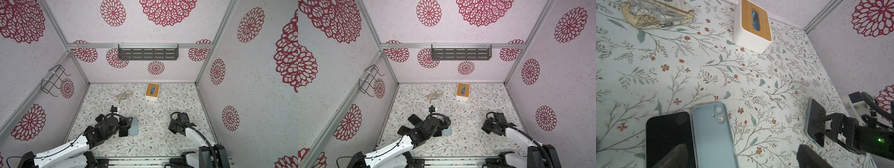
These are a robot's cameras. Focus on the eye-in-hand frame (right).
Along the approach direction, how far is the empty pale blue case at x=714, y=143 past the fingertips?
[A] 0.052 m
[B] 0.212 m
[C] 0.105 m
=> C
How far away from the viewer does the bare black phone at x=668, y=138 sit?
[A] 0.116 m
[B] 0.210 m
=> B
right shift needed to reach the empty pale blue case at x=714, y=143?
[A] Yes
[B] No
=> B
To center the gripper on the bare black phone at x=668, y=138, go left or right?
[A] right
[B] left
=> B
